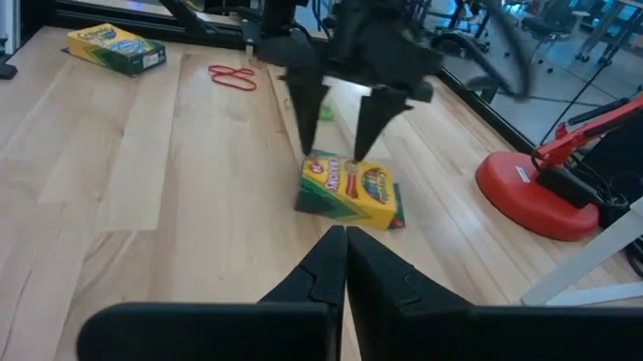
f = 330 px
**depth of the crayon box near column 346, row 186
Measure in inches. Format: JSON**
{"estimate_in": 12.5}

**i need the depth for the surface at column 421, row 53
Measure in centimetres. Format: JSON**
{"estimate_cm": 26.1}

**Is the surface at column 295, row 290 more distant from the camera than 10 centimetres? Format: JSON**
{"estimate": false}

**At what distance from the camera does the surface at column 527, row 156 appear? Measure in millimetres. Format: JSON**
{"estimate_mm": 463}

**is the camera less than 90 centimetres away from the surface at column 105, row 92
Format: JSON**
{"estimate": true}

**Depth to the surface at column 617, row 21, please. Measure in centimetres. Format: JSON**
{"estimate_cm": 387.6}

